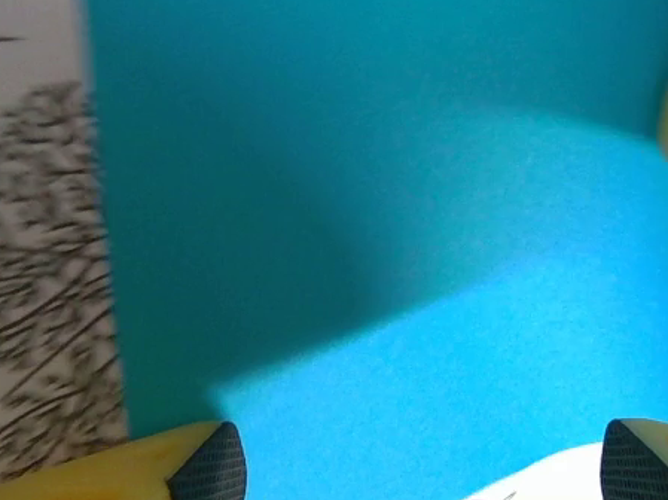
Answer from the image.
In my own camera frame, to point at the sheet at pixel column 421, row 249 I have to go up.
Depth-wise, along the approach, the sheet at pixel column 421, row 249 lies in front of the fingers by 3 centimeters.
